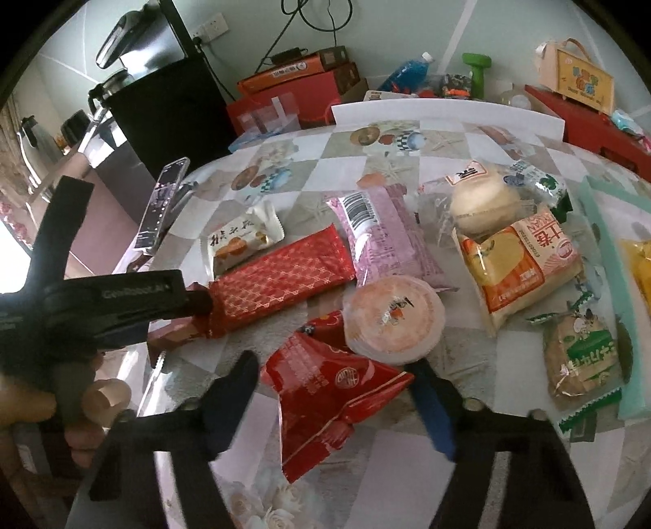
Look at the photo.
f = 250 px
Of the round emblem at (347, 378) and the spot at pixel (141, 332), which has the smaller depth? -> That would be the round emblem at (347, 378).
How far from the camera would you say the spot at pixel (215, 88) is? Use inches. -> That's 17.9 in.
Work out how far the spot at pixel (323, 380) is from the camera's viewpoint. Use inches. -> I'd estimate 3.7 in.
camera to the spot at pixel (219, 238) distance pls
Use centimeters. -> That's 22.0 cm.
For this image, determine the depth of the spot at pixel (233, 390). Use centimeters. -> 8.3 cm.
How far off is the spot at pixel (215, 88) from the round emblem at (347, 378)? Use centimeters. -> That's roughly 73.4 cm.
